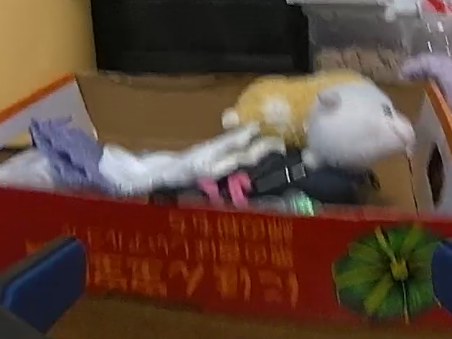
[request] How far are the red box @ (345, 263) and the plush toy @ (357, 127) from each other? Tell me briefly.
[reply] The Euclidean distance from the red box @ (345, 263) to the plush toy @ (357, 127) measures 84 millimetres.
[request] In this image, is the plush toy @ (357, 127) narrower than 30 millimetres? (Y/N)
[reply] N
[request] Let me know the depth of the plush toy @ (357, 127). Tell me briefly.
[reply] In camera coordinates, the plush toy @ (357, 127) has a depth of 295 millimetres.
